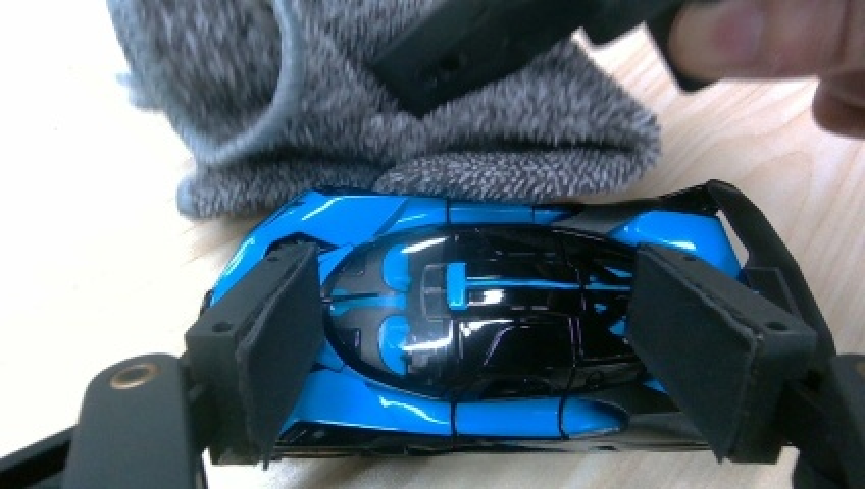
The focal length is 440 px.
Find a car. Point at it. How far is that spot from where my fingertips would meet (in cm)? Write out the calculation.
Where the fingertips would meet: pixel (470, 274), depth ≈ 11.4 cm
Car: pixel (476, 359), depth ≈ 8.7 cm
Forward = object depth - fingertip depth = 8.7 - 11.4 = -2.7 cm
Right of the fingertips ≈ -0.1 cm
Down from the fingertips ≈ 1.5 cm
Straight-line distance = sqrt(forward^2 + right^2 + down^2) = sqrt((-2.7)^2 + (-0.1)^2 + 1.5^2) = 3.1 cm
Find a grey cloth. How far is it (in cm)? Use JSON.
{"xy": [290, 123], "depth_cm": 11.8}
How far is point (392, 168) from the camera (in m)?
0.127
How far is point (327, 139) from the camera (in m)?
0.124
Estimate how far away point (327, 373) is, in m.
0.089
